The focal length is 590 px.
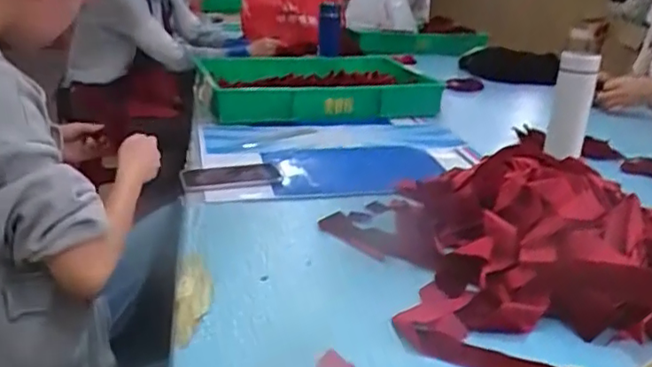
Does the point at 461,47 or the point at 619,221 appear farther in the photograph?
the point at 461,47

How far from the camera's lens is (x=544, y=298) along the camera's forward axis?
0.635 metres

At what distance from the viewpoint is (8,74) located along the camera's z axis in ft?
2.259

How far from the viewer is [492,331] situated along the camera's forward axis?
0.610 meters

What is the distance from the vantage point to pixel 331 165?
3.626 feet

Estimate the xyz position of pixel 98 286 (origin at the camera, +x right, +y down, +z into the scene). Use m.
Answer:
(-0.284, 0.129, 0.735)

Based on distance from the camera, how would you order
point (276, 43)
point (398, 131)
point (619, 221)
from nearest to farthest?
1. point (619, 221)
2. point (398, 131)
3. point (276, 43)

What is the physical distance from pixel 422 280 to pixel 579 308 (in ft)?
0.575

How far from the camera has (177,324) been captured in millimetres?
590

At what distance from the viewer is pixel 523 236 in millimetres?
717

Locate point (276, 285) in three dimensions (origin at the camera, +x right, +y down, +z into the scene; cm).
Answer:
(-5.7, 11.8, 68.7)

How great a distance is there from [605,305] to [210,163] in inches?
26.18

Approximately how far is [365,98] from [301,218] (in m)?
0.480

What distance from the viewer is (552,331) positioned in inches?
24.05

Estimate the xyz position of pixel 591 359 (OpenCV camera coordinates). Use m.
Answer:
(0.264, 0.175, 0.585)

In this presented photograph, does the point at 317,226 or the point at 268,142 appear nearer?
the point at 317,226

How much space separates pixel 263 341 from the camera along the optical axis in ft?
1.942

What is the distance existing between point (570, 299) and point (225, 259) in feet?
1.297

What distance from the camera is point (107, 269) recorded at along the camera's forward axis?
730mm

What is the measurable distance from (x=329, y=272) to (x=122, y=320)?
40.3 cm

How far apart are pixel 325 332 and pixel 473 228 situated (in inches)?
10.63

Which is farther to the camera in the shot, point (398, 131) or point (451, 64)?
point (451, 64)

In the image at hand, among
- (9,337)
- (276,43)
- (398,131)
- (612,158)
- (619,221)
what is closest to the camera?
(619,221)
